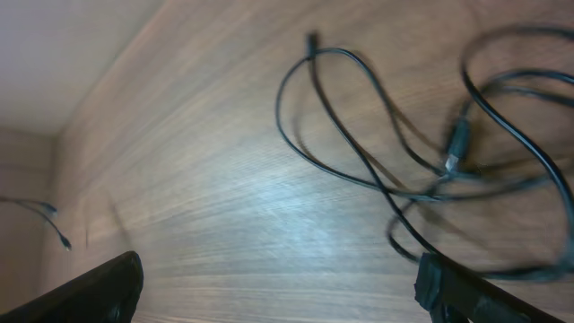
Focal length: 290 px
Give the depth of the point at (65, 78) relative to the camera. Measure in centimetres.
approximately 69.8 cm
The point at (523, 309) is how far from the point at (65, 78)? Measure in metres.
approximately 0.892 m
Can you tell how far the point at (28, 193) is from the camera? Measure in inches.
approximately 33.1 in
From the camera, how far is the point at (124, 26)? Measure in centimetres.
approximately 57.4 cm
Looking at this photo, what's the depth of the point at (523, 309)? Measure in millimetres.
approximately 61 mm
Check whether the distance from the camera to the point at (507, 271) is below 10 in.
yep
